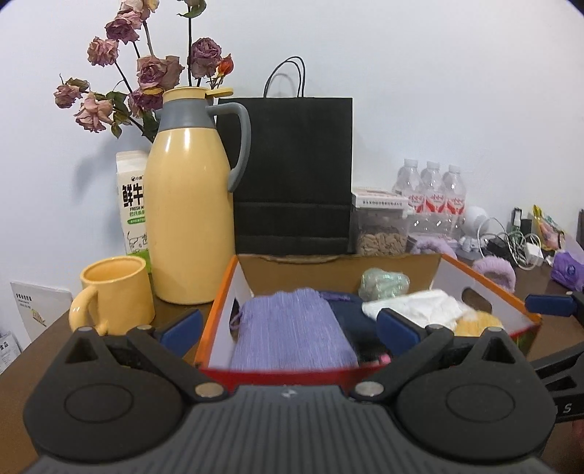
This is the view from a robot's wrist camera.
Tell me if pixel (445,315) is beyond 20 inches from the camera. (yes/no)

No

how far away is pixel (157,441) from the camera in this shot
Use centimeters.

3.8 centimeters

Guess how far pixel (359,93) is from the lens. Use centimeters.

53.2 centimeters

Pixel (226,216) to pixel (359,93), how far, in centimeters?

41.4 centimeters

